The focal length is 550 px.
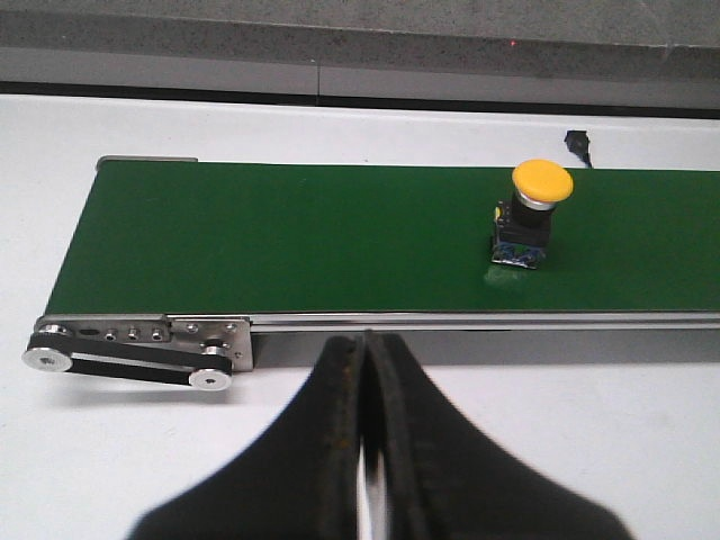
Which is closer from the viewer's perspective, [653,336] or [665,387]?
[665,387]

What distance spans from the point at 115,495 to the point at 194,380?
0.265 feet

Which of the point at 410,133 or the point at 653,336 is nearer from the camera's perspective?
the point at 653,336

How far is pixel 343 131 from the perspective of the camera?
0.602m

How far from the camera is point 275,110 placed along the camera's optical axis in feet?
2.024

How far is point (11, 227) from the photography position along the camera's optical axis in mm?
475

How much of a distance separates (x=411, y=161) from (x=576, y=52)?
0.207 meters

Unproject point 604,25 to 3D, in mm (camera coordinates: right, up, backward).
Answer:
(261, 235, -596)

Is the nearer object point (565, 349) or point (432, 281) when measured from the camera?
point (432, 281)

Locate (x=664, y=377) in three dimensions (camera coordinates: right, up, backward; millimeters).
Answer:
(234, -102, -429)

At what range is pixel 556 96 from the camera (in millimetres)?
642

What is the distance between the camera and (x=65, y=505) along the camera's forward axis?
0.337 meters

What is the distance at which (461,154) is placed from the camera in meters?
0.590

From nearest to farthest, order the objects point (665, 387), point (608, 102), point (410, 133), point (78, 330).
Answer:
1. point (78, 330)
2. point (665, 387)
3. point (410, 133)
4. point (608, 102)

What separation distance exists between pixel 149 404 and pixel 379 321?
17.0cm

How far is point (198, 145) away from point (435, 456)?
0.543 meters

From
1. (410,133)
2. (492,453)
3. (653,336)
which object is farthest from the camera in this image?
(410,133)

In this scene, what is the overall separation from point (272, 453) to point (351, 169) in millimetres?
395

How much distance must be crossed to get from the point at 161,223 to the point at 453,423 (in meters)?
0.362

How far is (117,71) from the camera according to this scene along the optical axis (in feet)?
1.950

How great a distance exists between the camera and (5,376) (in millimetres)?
388

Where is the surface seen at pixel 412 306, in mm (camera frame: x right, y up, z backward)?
(34, -41, -368)

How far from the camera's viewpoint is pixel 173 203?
416 millimetres
